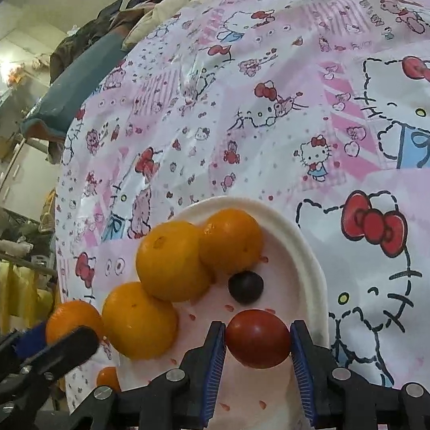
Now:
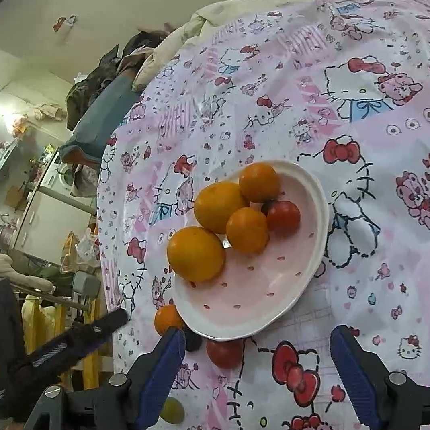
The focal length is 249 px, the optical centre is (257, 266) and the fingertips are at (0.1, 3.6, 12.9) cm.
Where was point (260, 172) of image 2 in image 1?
[233, 226]
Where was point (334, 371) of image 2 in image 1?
out of view
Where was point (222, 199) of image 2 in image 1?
[171, 262]
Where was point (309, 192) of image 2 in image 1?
[303, 284]
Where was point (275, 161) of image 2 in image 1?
[259, 207]
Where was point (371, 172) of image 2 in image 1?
[414, 289]
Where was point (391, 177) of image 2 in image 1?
out of view
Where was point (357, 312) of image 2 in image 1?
out of view
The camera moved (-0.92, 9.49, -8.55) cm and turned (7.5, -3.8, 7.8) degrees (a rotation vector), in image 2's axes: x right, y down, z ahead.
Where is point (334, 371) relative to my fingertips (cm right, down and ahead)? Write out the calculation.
Same point in image 1: out of view, so can't triangulate
Estimated depth ≈ 17.2 cm
Right of the camera ≈ 5.9 cm
Down from the camera ≈ 8.1 cm
From the fingertips = (right, down, depth) - fingertips = (5.9, 8.1, 17.2) - (0.1, 3.6, 12.9) = (5.8, 4.5, 4.3) cm
Would closing now pinch that exact spot? no
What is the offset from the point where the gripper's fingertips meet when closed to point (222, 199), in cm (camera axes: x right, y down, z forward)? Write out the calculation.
Same point in image 1: (171, 262)
Lens distortion: small
Corrected for the turn = (171, 262) rotated by (-7.5, 3.8, -7.8) degrees = (191, 305)
Parallax in y = 305 - 199 = 106 px
Pixels from centre = 305 - 266 = 39 px
Depth = (focal length * move down - pixels from centre * move ahead) / parallax = (249 * 9.49 - 39 * (-8.55)) / 106 = (2363.01 - (-333.45)) / 106 = 2696.46 / 106 = 25.4 cm
Right of the camera ≈ -3.7 cm
Down from the camera ≈ -7.1 cm
From the fingertips = (right, down, depth) - fingertips = (-3.7, -7.1, 25.4) - (0.1, 3.6, 12.9) = (-3.8, -10.7, 12.5) cm
Would closing now pinch that exact spot? no
